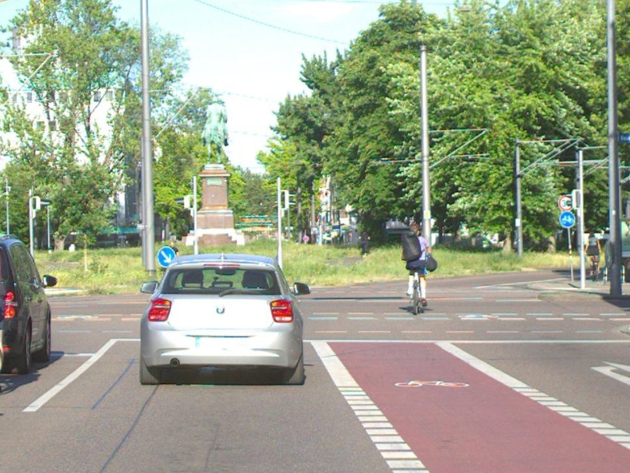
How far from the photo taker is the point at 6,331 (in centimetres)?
2310

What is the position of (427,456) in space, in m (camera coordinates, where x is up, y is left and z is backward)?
(-1.59, -0.82, -16.60)

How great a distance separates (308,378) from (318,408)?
7.50 feet

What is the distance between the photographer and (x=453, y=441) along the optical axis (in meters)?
17.9

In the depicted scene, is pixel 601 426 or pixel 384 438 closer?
pixel 384 438

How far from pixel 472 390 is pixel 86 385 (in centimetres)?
422

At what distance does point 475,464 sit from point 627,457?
4.35ft

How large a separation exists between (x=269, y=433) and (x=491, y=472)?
3.46 meters

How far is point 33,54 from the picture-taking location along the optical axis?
67959 millimetres

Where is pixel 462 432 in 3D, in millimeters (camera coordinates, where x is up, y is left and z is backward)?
(-1597, -1208, -18731)

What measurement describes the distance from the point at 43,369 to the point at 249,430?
7848 millimetres

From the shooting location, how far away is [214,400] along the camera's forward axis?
74.3ft

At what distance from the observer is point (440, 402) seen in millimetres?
22429

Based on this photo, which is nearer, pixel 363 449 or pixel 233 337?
pixel 363 449

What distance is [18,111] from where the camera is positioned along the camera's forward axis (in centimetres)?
6794

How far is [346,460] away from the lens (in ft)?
53.7

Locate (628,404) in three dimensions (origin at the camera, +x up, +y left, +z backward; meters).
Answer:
(-1.64, -3.07, -22.34)

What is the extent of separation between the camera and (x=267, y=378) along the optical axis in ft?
85.7

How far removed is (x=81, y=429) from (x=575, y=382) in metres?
8.17

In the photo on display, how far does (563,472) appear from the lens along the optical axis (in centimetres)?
1557

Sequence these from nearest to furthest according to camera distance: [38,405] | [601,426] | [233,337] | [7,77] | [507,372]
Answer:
[601,426] → [38,405] → [233,337] → [507,372] → [7,77]

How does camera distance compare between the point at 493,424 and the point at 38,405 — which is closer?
the point at 493,424

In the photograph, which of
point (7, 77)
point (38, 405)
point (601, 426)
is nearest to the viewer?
point (601, 426)
